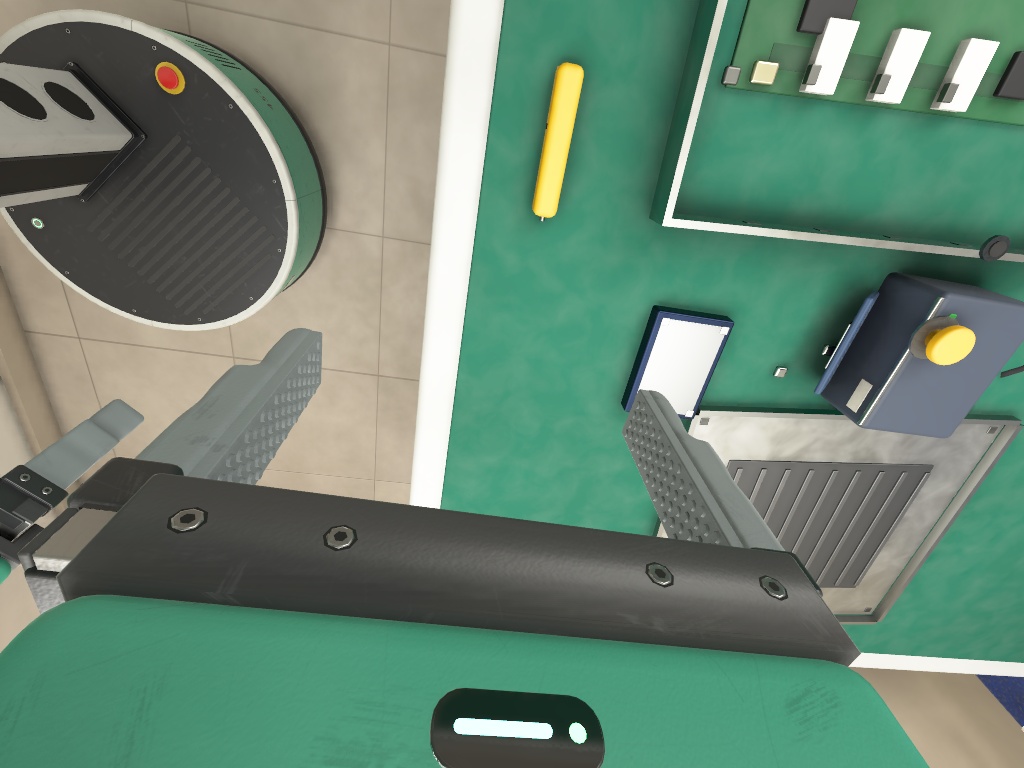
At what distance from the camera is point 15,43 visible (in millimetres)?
779

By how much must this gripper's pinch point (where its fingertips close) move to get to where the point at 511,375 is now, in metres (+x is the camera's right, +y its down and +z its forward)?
(0.009, -0.012, 0.449)

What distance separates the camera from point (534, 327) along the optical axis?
58.1cm

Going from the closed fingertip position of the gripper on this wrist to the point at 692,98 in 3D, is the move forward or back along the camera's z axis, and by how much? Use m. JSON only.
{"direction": "forward", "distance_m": 0.265}

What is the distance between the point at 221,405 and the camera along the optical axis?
0.107 metres

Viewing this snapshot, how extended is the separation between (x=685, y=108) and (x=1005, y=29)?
32.0 cm

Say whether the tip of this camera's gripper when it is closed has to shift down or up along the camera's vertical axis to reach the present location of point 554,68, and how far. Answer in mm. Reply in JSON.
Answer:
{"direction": "up", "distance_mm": 308}

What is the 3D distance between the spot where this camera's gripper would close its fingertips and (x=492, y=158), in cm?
40.0

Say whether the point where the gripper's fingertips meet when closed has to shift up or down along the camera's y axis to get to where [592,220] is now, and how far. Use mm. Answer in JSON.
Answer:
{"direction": "up", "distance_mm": 185}

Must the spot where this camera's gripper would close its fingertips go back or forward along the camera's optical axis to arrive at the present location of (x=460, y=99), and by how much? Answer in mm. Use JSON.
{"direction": "forward", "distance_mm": 299}

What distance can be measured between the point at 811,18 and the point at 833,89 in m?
0.068

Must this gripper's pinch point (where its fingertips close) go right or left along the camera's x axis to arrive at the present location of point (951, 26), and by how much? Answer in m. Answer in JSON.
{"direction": "right", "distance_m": 0.432}

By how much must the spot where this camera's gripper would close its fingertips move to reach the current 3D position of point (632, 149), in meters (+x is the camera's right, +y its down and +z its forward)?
(0.137, -0.248, 0.323)

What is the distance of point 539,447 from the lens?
0.674 metres

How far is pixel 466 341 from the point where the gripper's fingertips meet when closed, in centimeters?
42.8

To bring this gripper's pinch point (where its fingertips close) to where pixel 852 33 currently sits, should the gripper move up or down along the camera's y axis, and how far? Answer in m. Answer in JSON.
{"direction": "up", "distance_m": 0.329}

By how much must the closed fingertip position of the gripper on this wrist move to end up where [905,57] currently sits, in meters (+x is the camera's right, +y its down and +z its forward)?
(0.389, -0.315, 0.279)

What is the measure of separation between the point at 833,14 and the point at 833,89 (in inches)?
2.43

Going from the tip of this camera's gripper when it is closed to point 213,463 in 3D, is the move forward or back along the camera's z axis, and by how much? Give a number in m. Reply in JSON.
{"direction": "back", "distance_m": 0.072}

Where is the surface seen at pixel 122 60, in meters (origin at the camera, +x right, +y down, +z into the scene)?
(-0.673, -0.559, 0.797)
